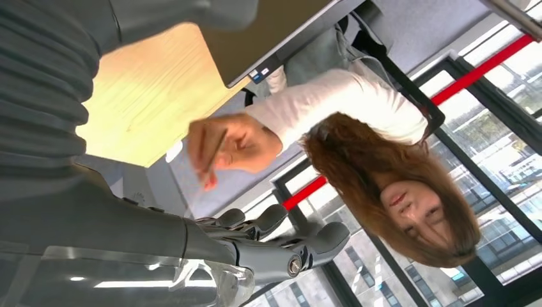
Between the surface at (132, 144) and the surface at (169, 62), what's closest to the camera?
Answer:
surface at (169, 62)
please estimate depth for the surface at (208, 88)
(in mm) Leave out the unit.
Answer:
620
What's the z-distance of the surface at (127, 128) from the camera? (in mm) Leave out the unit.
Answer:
582
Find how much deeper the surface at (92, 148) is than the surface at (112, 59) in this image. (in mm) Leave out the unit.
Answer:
130
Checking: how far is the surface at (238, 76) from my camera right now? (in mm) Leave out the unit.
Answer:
273
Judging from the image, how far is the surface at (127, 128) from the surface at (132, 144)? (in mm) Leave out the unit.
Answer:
57
